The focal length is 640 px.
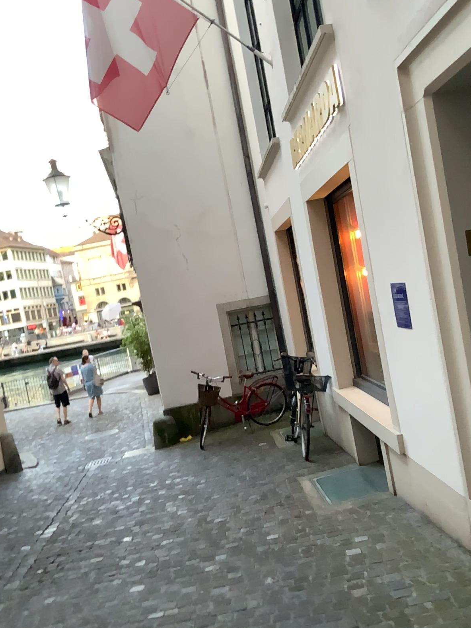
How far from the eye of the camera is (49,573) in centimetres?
479

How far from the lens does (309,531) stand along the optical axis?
4413 mm

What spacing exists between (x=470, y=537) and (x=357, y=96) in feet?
8.65

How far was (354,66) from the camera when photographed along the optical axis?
3927 mm

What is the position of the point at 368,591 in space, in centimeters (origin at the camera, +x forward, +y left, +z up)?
(323, -69, -143)

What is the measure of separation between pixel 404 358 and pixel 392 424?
71 centimetres

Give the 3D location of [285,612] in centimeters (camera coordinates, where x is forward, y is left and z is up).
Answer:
(321, -25, -152)

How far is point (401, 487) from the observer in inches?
180

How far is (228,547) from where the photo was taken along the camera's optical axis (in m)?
4.51

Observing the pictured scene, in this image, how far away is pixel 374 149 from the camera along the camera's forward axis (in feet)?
12.3

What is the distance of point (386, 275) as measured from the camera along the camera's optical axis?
4085mm

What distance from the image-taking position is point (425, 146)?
10.2 feet

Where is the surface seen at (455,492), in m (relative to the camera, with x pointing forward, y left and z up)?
(3.50, -1.22, -0.99)

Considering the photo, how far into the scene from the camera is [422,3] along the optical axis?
270 cm

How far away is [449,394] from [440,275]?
0.63 metres

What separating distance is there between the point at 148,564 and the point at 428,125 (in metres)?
3.42
